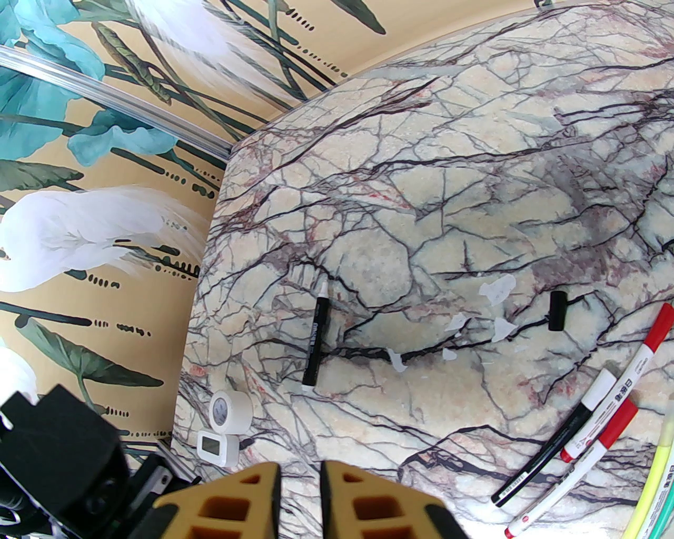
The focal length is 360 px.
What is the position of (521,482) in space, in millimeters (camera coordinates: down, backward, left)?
(162, -193, -167)

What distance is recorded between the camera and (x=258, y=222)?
1.965 feet

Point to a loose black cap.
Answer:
[557,311]

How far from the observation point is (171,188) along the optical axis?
76.7cm

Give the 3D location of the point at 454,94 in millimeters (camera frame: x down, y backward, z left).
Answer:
(-218, -361, -184)

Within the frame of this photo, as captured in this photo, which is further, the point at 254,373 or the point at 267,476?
the point at 254,373

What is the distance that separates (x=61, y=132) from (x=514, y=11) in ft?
2.847

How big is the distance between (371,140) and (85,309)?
24.24 inches

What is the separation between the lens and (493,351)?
0.868 ft

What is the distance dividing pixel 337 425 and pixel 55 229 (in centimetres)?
63.8

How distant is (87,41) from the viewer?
475 mm

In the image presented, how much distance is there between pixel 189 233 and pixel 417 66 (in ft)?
1.981

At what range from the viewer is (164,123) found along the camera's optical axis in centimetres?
73.7

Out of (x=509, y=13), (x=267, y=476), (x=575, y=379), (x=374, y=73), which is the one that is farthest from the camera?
(x=374, y=73)

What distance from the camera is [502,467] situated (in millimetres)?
221

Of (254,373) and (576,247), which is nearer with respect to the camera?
(576,247)

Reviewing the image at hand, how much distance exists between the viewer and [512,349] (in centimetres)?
25.1

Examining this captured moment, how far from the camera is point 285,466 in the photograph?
39.8cm
